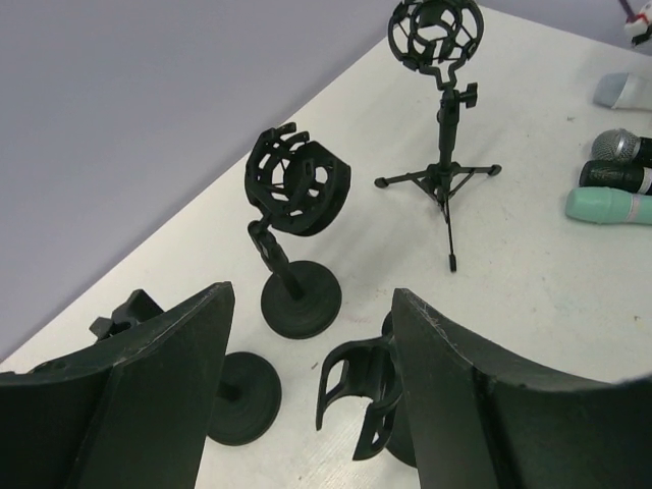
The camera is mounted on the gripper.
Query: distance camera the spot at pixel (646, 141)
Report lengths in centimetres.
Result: About 50.2 centimetres.
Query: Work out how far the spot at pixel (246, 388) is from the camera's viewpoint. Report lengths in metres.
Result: About 0.486 metres.
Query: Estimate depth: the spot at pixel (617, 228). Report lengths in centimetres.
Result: About 50.5 centimetres.
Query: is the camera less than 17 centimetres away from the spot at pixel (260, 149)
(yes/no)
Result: No.
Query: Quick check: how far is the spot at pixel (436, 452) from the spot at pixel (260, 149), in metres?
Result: About 0.324 metres.
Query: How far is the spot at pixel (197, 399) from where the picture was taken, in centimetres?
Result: About 11.3 centimetres.
